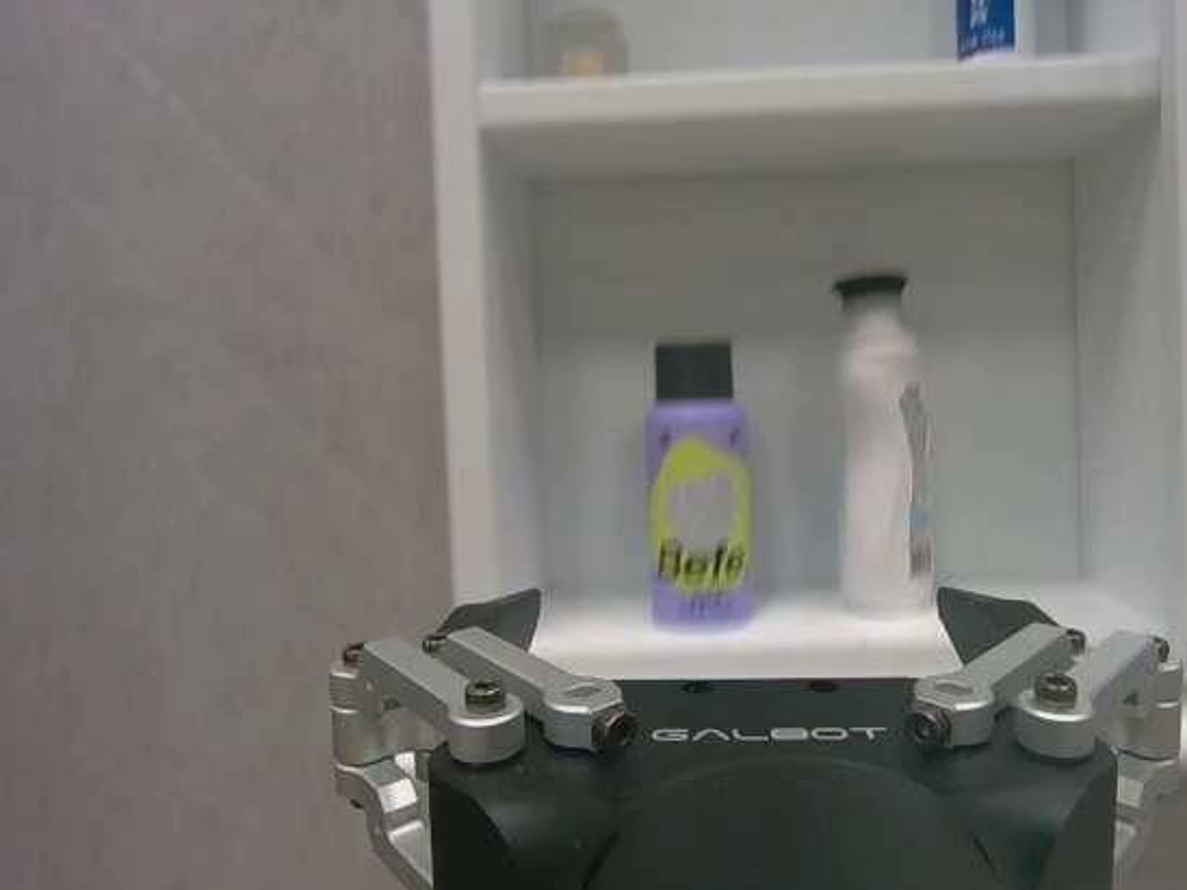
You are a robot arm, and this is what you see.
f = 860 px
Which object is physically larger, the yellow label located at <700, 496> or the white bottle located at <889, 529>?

The white bottle.

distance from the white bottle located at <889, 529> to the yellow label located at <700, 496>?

7.9 cm.

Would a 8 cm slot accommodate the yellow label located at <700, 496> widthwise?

Yes.

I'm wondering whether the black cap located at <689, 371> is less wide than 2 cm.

No.

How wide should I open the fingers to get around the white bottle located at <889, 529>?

3.5 cm.

